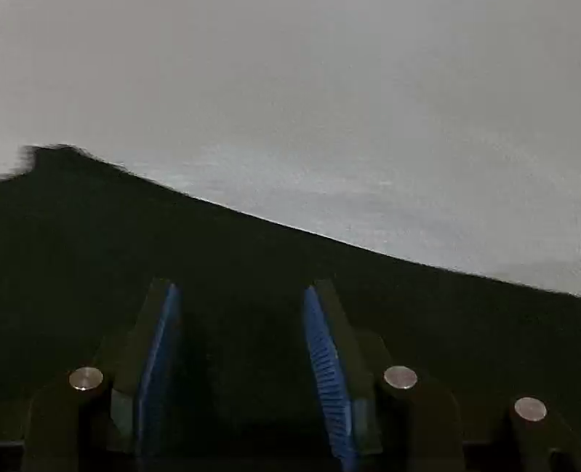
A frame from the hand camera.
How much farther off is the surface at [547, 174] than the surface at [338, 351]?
About 6.7 cm.
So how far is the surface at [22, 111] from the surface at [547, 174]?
About 28.1 cm.
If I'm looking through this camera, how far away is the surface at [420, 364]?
About 13.7 cm.
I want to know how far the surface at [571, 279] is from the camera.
About 14.3 cm.
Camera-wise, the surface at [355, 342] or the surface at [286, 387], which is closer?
The surface at [355, 342].
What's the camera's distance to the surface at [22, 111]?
About 22.8 cm.
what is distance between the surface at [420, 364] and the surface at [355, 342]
About 5.1 cm.
